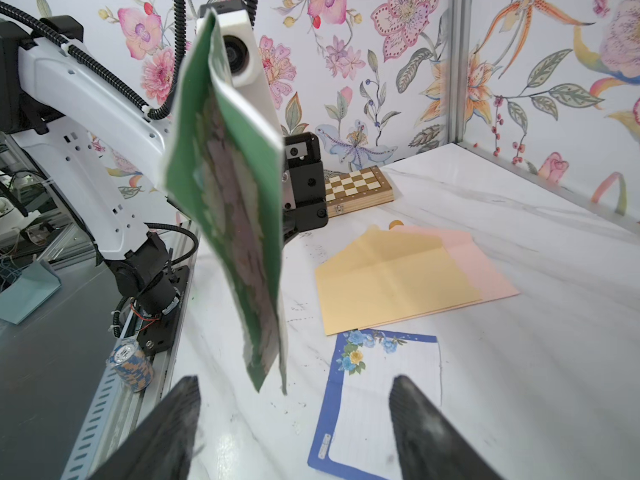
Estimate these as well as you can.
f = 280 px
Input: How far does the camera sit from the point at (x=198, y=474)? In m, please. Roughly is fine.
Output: 0.32 m or so.
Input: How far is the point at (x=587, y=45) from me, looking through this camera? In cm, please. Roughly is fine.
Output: Maybe 47 cm.
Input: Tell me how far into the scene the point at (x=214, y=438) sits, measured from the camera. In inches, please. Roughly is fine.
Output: It's 13 in away.
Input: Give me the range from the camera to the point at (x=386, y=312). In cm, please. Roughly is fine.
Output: That's 43 cm.
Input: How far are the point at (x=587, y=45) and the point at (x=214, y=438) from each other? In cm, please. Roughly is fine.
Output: Around 75 cm.
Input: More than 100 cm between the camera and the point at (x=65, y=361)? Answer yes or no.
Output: No.
